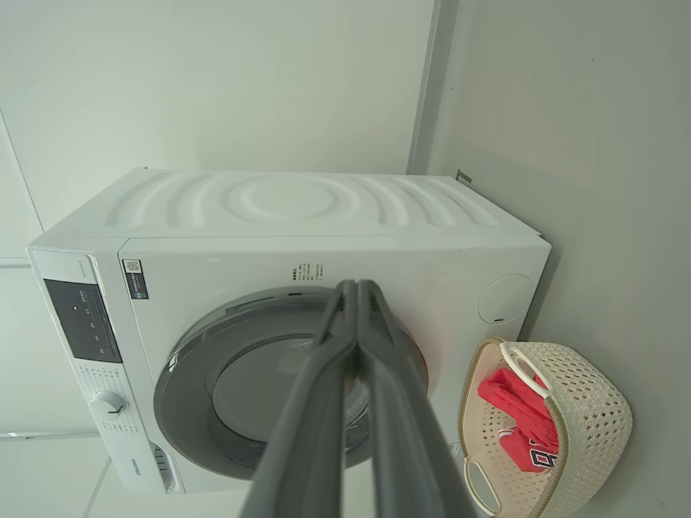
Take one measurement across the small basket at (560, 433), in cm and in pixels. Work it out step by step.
Actual span ≈ 26.5 cm
Edges: (459, 424), (626, 439)
Apparent span = √((626 − 459)² + (439 − 424)²) = 168 px
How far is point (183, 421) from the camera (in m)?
0.63
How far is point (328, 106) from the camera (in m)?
0.99
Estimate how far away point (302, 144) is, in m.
1.04
